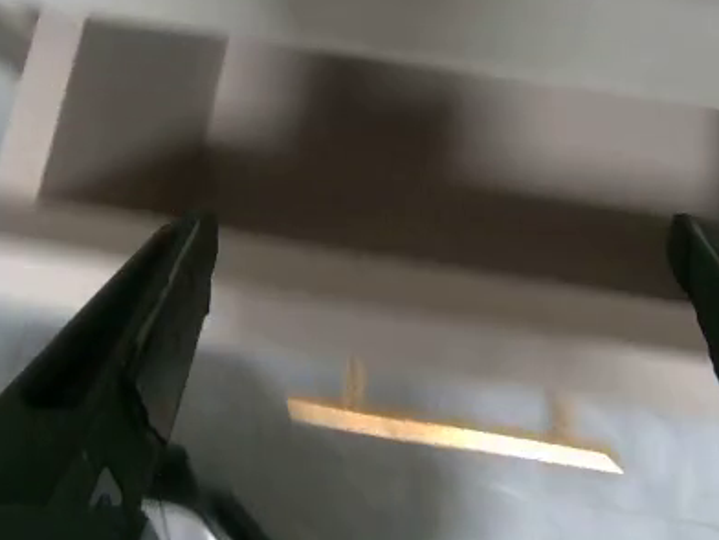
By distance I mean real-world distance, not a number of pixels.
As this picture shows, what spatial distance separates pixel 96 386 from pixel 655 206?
33.9 centimetres

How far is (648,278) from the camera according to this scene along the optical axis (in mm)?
346

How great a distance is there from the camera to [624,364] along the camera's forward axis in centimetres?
19.8

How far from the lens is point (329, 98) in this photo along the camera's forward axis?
36.1 cm

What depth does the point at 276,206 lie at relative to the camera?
365 millimetres

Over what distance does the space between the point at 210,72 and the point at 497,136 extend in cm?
17.3

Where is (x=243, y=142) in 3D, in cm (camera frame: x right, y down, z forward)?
(-7.0, -7.7, 36.4)

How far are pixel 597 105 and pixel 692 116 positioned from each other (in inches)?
2.30

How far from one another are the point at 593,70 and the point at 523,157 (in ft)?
0.611

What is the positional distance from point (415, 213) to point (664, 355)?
0.613ft

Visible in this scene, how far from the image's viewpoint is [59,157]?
23.7cm

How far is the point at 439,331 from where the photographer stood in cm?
20.5

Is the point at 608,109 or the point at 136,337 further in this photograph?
the point at 608,109

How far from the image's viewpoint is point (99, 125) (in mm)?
257

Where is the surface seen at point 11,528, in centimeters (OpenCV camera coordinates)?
(-3.4, 2.5, 6.1)

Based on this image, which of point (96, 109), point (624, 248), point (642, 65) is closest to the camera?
point (642, 65)

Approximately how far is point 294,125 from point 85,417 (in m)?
0.305

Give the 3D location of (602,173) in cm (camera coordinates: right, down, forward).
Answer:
(14.5, -5.8, 34.7)

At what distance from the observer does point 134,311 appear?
0.310 ft

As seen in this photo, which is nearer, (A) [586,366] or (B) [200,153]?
(A) [586,366]

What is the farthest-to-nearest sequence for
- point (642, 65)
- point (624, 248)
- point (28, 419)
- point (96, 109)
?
point (624, 248) > point (96, 109) > point (642, 65) > point (28, 419)

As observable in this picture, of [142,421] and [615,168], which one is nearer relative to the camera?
[142,421]

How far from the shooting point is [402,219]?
35.9 centimetres
